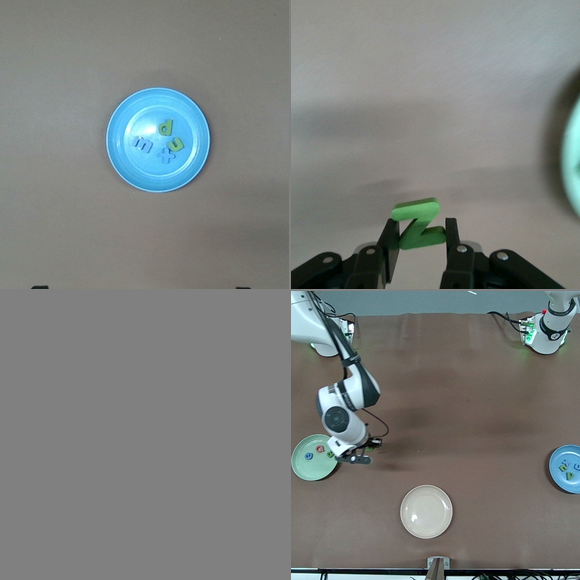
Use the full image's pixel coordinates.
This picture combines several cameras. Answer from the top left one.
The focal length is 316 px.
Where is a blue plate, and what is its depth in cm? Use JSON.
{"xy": [143, 171], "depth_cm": 62.9}
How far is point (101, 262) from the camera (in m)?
0.66
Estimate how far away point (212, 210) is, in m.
0.64
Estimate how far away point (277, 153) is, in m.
0.62
